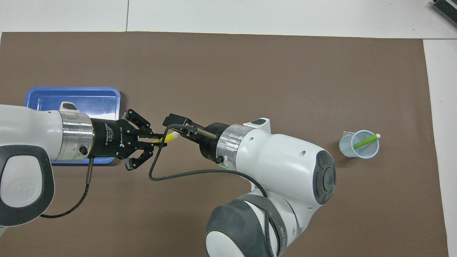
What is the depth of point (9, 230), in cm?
81.7
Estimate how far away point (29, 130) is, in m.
0.36
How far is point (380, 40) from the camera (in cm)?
93.7
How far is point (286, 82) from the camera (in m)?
0.92
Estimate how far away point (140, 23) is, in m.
0.93
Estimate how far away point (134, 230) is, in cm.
82.3
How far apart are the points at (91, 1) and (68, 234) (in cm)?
85.8
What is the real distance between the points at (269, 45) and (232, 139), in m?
0.65
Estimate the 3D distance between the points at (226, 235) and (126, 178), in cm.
64.6
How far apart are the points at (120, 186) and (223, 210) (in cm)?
63.4
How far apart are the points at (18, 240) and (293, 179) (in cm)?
97.8
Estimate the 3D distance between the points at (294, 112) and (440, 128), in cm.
53.5
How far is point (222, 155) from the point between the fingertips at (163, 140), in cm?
24.5
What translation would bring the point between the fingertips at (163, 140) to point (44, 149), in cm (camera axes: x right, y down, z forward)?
-12.3, 0.2, -22.6
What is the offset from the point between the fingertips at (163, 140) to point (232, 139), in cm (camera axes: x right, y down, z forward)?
16.6, -1.2, -20.0
